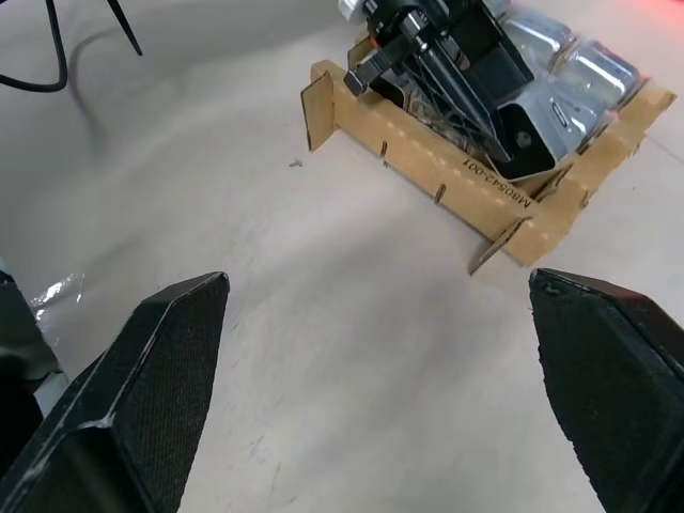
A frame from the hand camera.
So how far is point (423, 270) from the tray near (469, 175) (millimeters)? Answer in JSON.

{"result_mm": 60}

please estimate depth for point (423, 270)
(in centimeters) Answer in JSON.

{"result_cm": 25.3}

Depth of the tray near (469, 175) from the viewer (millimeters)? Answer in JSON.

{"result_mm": 235}

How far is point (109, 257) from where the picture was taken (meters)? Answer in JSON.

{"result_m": 0.255}

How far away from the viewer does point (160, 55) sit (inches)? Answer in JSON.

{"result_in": 12.6}

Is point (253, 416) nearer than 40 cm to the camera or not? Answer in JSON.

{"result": true}

